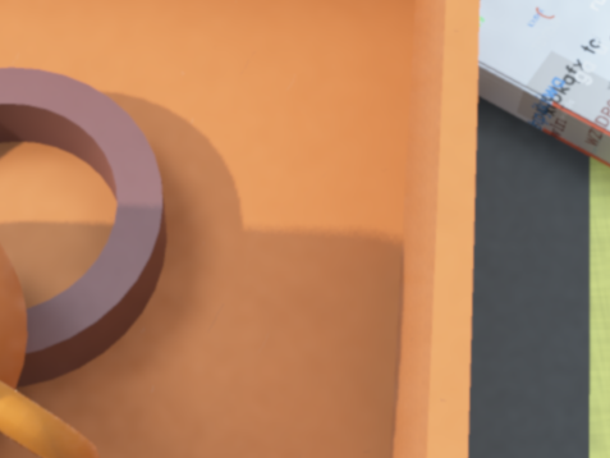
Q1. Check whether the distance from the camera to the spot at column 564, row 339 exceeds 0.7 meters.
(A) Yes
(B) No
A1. B

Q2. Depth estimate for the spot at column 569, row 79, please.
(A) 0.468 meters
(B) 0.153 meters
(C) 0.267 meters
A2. A

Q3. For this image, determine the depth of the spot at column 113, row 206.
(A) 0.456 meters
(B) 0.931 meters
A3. A

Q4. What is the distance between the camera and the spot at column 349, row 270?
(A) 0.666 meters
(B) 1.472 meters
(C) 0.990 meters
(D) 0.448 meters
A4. D

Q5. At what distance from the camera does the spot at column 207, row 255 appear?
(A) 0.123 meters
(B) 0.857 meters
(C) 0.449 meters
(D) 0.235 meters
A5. C

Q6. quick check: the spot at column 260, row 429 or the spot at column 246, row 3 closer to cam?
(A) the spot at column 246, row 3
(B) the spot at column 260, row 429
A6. B

